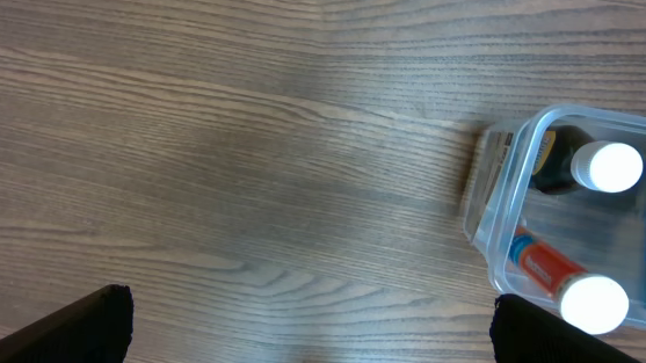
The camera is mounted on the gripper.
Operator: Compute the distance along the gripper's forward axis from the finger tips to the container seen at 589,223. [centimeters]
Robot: 21.5 cm
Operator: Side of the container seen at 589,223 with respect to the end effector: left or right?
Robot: right
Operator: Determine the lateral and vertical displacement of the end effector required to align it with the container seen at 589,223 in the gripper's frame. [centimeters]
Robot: 25.4 cm to the right, then 11.8 cm down
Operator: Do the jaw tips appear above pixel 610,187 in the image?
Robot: no
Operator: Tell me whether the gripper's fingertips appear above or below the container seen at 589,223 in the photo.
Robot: below
